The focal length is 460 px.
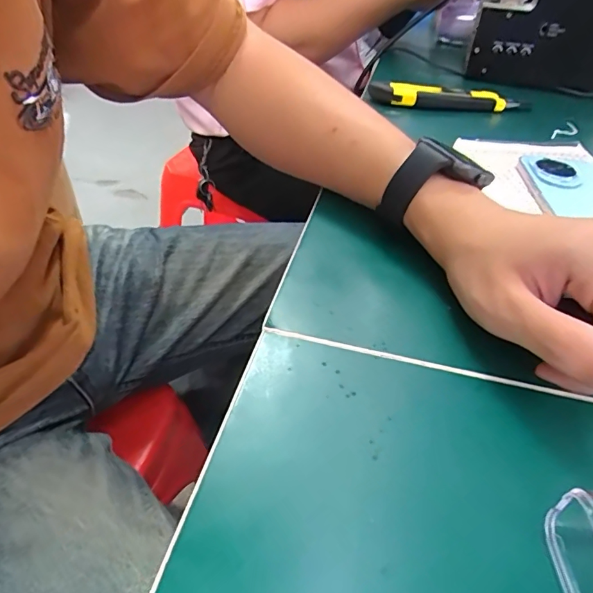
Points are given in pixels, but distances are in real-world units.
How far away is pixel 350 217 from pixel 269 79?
4.94 inches

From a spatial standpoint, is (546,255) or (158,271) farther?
(158,271)

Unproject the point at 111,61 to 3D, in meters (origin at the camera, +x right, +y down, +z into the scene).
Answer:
(-0.126, -0.161, 0.316)

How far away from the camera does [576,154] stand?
412 millimetres

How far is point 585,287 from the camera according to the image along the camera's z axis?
0.184m

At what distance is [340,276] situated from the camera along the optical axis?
293 millimetres

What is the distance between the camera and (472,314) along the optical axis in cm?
22.6

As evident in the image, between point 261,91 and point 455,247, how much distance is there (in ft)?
0.634

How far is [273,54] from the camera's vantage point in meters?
0.341

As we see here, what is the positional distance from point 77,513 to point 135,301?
21.4 cm

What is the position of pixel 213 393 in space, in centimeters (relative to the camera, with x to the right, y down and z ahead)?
(-12.1, 14.0, 67.0)

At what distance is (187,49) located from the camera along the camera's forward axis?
32.5 centimetres

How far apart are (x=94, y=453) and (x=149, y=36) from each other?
0.322m

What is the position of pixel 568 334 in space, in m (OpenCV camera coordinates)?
(0.104, 0.014, 0.177)

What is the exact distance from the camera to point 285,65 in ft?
1.105

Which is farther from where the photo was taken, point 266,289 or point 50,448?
point 266,289

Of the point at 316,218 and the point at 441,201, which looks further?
the point at 316,218

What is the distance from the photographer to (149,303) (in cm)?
48.4

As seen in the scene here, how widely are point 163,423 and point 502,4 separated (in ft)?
2.024

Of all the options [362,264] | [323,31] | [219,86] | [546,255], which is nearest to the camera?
[546,255]

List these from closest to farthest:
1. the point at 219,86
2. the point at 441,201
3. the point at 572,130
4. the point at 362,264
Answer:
the point at 441,201 → the point at 362,264 → the point at 219,86 → the point at 572,130

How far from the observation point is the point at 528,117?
49.1 centimetres

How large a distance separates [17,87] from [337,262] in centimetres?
21.5
